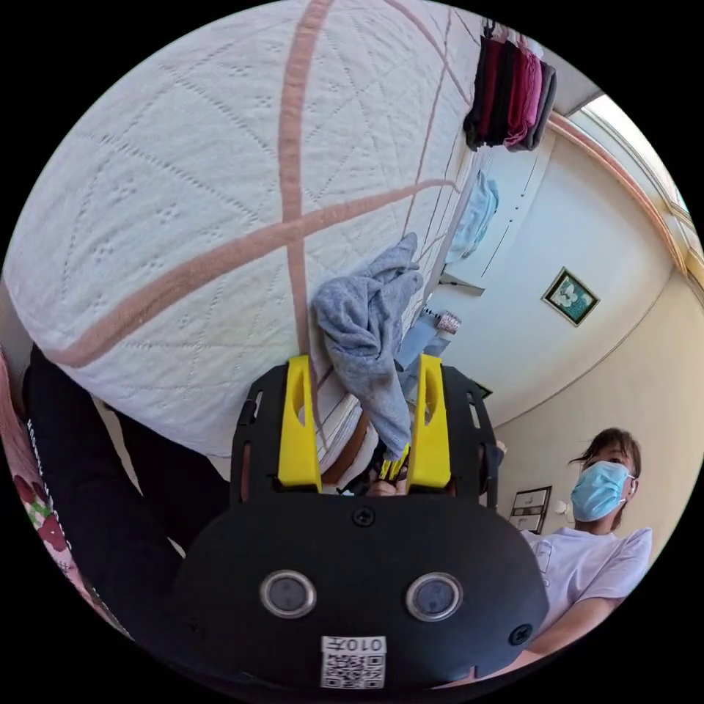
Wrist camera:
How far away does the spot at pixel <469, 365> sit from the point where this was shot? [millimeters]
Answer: Approximately 2551 millimeters
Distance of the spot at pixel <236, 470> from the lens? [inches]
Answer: Approximately 2.5 inches
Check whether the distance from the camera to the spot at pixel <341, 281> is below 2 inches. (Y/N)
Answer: N
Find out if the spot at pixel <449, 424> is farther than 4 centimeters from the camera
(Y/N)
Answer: Y
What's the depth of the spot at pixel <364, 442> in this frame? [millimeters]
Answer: Approximately 659 millimeters
